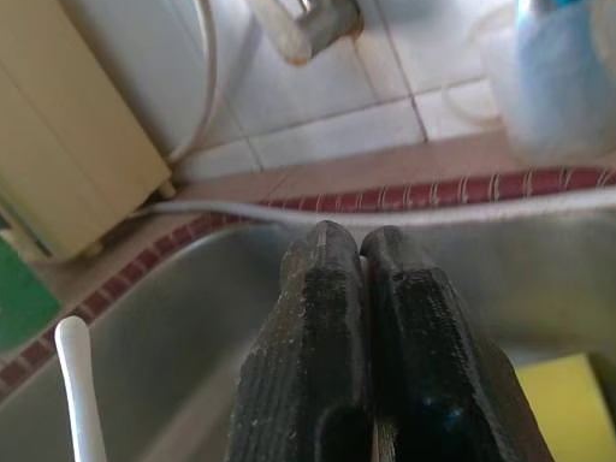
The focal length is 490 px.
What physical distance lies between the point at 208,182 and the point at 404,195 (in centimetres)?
27.3

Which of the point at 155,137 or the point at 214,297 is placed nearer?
the point at 214,297

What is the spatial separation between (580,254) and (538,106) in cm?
7.6

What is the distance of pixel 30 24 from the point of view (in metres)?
0.441

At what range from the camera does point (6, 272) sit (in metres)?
0.387

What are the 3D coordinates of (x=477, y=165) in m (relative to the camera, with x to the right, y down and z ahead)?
(0.105, -0.041, 0.296)

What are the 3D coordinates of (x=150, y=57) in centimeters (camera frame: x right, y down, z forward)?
(-15.5, -17.3, 48.1)

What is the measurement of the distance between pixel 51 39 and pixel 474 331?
1.661 ft

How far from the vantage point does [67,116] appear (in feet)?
1.513

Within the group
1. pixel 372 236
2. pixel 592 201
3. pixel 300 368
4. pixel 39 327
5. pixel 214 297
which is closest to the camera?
pixel 300 368

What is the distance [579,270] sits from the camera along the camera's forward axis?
0.232 metres

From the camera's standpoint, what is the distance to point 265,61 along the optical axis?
1.331 feet

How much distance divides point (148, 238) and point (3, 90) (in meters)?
0.175

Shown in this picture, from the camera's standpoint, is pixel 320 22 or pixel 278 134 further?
pixel 278 134

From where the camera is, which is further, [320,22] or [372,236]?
[320,22]

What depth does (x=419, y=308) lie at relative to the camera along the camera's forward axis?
0.214 ft

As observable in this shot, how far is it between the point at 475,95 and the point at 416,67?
4.6cm

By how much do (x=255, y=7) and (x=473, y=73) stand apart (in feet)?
0.475

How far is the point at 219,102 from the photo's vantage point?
18.28 inches

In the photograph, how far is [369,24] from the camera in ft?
1.095

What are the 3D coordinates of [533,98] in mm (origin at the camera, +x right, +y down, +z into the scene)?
(112, -66, 235)

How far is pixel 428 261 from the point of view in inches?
3.04

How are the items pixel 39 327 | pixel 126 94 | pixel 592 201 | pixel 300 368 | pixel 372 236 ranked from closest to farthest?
pixel 300 368 → pixel 372 236 → pixel 592 201 → pixel 39 327 → pixel 126 94
